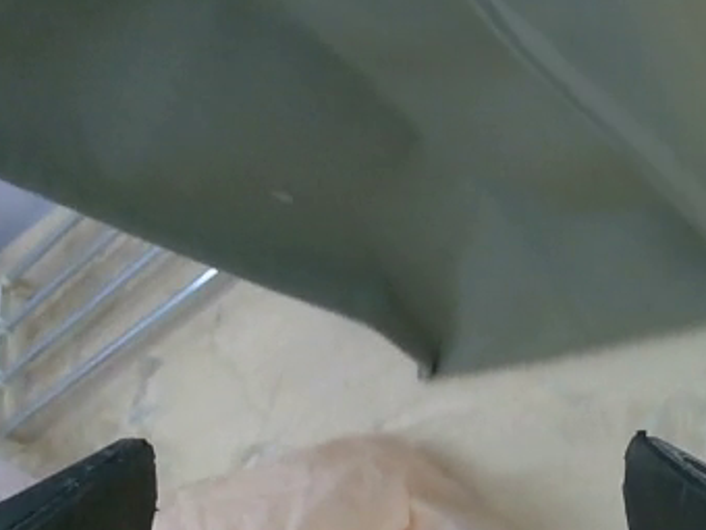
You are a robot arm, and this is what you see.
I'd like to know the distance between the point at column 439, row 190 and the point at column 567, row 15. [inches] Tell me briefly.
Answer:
About 5.1 in, straight-line.
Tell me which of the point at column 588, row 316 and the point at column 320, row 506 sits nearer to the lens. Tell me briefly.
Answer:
Pretty sure it's the point at column 320, row 506.
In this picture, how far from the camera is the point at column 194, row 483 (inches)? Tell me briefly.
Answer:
About 21.7 in.
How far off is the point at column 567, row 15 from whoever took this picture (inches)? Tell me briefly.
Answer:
Around 8.9 in.
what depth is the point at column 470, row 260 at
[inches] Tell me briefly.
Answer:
The depth is 14.6 in.
